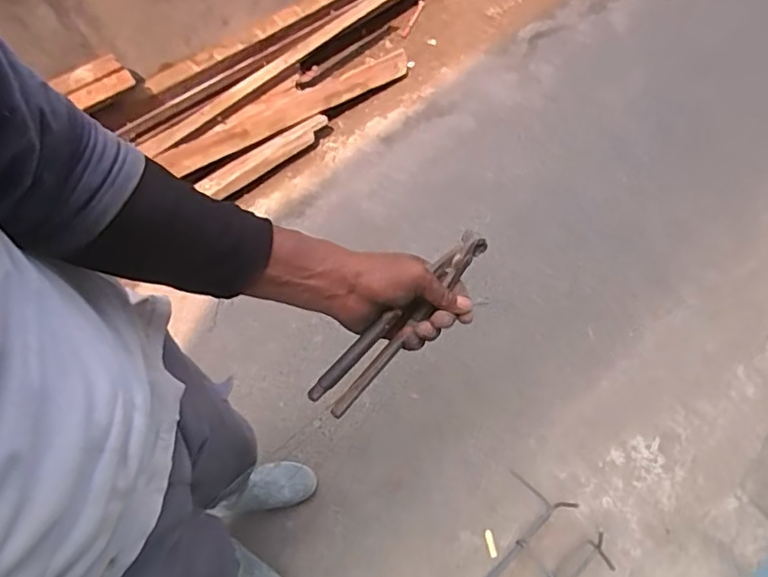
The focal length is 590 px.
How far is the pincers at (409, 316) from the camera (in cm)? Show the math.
Edges: (483, 237), (329, 412)
Actual size ≈ 22.1 cm
Size in pixels = √((483 - 329)² + (412 - 237)²) = 233 px
Distance = focal length · actual size / size in pixels = 590 · 22.1 / 233 = 56.0 cm
